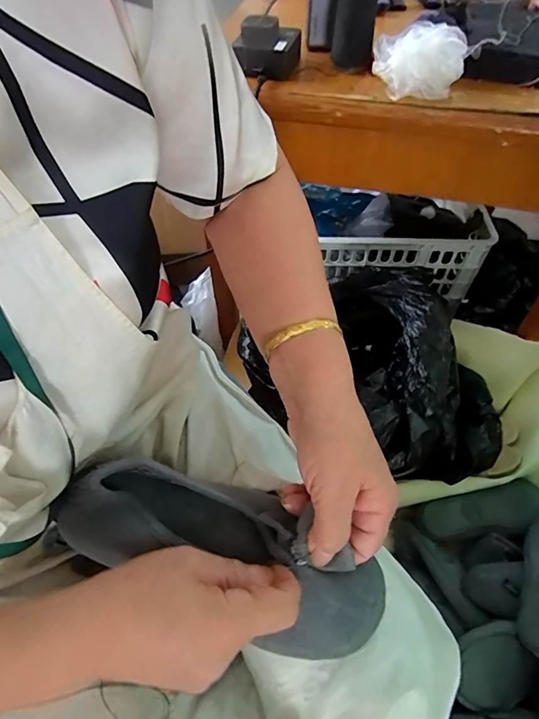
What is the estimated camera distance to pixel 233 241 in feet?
1.092

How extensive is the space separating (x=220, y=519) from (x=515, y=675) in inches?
21.25

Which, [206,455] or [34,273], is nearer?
[34,273]

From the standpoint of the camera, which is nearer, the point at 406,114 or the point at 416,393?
the point at 406,114

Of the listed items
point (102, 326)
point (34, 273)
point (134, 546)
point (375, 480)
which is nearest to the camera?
point (34, 273)

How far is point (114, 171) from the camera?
0.692 ft

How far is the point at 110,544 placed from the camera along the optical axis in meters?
0.307

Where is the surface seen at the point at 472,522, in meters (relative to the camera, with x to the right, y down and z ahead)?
(0.337, 0.270, 0.713)

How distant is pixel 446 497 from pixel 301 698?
0.513 m

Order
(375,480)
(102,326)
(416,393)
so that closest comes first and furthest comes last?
(102,326) → (375,480) → (416,393)

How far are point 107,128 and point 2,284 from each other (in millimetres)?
86

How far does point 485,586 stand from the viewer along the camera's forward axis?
0.648 metres

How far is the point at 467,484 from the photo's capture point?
2.363 ft

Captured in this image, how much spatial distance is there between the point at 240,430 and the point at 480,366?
22.44 inches

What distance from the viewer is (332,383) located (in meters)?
0.281

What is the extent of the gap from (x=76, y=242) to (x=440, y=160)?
18.58 inches

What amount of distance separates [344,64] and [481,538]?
723 millimetres

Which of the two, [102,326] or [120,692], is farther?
[120,692]

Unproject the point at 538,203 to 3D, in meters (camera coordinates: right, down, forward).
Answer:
(0.340, -0.197, 0.543)

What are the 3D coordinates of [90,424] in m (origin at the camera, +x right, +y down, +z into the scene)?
(-0.119, 0.043, 0.285)

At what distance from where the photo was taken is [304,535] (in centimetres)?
28.5

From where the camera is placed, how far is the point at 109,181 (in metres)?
0.211

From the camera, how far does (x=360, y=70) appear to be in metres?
0.530
